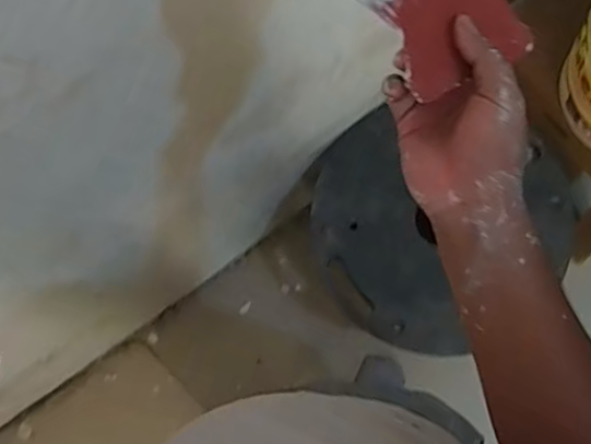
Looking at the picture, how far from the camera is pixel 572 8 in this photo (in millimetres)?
1109

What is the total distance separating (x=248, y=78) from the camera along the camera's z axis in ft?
2.817

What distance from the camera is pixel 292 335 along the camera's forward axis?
1564 mm

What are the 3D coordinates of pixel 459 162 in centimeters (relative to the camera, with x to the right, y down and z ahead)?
(9.8, -3.6, 37.3)

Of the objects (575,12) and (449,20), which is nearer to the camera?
(449,20)

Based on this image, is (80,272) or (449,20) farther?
(80,272)

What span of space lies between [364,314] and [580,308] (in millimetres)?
841

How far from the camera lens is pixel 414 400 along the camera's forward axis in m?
1.421

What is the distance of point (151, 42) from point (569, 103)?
71.8cm

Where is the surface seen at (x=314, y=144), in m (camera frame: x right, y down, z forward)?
(0.039, -0.151, 1.250)

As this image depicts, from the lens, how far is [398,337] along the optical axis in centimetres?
117.7

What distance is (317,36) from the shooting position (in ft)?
2.882

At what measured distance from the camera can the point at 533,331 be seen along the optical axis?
386mm

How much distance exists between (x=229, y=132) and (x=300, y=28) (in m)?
0.206

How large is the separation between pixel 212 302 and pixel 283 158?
51.9cm

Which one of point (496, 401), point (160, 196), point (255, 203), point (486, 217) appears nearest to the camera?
point (486, 217)

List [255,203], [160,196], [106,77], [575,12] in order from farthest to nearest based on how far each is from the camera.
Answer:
[255,203] → [575,12] → [160,196] → [106,77]

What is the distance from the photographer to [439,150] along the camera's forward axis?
387mm

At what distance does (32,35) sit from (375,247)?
0.747 meters

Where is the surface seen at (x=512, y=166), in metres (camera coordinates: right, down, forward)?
(0.129, -0.032, 0.365)

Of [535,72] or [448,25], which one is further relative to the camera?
[535,72]

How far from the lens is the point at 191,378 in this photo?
156.8cm

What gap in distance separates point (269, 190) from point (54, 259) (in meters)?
0.451
